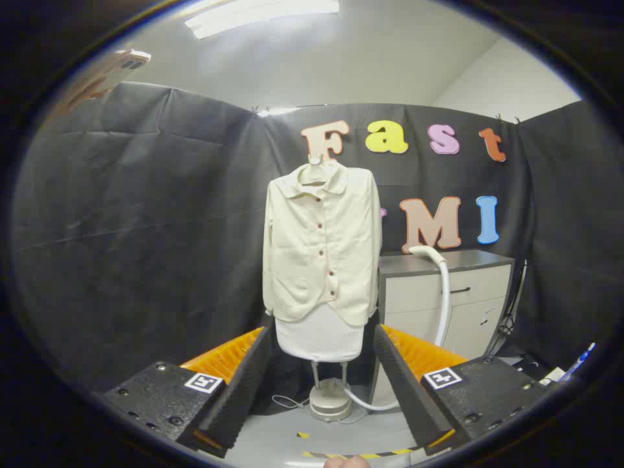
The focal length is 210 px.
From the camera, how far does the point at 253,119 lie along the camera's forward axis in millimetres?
1095

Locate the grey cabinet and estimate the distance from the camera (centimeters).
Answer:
[413, 293], 63.9 centimeters

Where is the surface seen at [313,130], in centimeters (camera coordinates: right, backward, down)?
(0.0, -111.0, -69.6)

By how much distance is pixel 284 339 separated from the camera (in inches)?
29.56

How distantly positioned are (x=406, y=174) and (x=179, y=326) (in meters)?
1.321

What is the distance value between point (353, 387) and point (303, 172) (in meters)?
1.298

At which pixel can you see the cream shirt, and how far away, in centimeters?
(322, 251), 72.4 centimeters

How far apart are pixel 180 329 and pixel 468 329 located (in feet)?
3.670

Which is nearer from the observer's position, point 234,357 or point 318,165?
point 234,357

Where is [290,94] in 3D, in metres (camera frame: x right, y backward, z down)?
(-0.165, -1.159, -1.101)

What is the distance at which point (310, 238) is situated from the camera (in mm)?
750

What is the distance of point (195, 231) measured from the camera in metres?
0.759

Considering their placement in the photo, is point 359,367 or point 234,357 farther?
point 359,367

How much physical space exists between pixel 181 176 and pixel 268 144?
616 millimetres

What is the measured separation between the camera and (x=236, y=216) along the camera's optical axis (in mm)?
928

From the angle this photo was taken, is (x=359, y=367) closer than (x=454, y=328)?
No

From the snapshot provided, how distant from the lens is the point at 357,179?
728mm

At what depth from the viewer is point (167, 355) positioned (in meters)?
0.527

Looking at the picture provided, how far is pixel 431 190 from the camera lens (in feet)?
3.235
